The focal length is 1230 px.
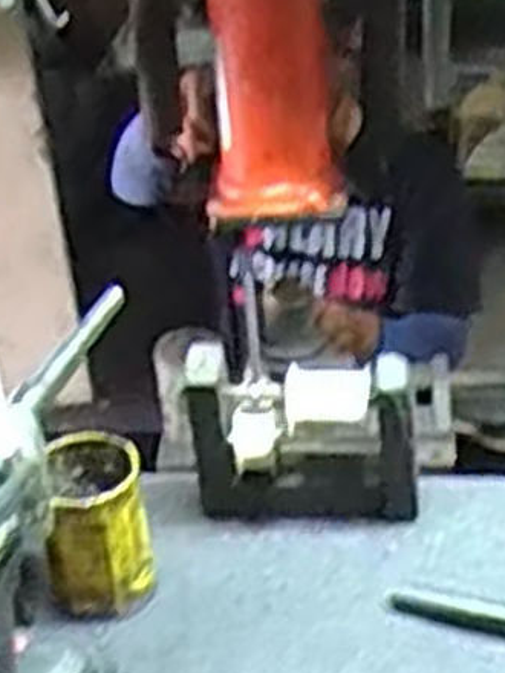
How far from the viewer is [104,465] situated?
0.845 m

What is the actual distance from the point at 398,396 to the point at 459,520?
128 millimetres

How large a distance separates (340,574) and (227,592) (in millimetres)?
81

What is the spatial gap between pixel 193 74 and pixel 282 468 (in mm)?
415

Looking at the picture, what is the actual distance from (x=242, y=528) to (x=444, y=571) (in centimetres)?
15.2

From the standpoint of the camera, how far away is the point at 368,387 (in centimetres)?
86.5

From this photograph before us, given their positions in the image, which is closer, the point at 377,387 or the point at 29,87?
the point at 377,387

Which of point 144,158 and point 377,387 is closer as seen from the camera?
point 377,387

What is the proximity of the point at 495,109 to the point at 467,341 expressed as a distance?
1.027 metres

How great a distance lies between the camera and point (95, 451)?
33.34 inches

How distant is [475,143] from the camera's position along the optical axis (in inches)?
98.70

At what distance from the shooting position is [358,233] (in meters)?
1.548

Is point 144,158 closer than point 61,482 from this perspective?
No

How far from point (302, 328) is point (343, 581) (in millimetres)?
451

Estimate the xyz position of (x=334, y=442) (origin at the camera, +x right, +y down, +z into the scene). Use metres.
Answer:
(0.059, 0.077, 0.885)

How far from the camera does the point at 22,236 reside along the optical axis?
4.259 ft

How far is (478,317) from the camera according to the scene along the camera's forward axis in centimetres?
164.5

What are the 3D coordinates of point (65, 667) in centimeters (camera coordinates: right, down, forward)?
(-10.2, 18.0, 66.1)

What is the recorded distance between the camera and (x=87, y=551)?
81.2 centimetres

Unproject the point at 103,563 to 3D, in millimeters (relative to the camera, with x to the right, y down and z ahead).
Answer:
(-100, 152, 814)

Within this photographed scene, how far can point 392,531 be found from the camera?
89.6cm
